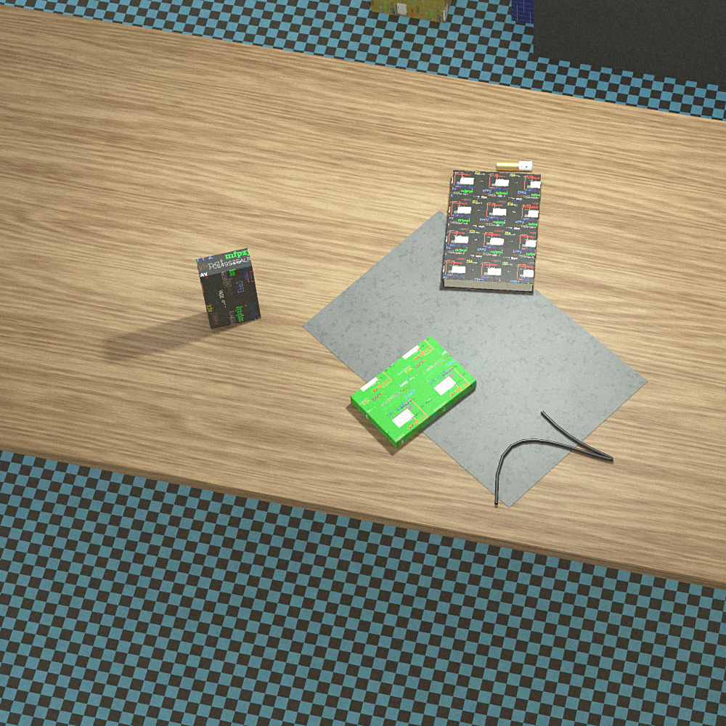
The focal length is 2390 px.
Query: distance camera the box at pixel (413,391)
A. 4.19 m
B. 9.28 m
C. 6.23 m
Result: A
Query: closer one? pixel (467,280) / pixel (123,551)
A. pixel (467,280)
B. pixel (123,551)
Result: A
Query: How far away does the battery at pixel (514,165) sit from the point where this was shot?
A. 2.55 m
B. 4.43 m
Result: B
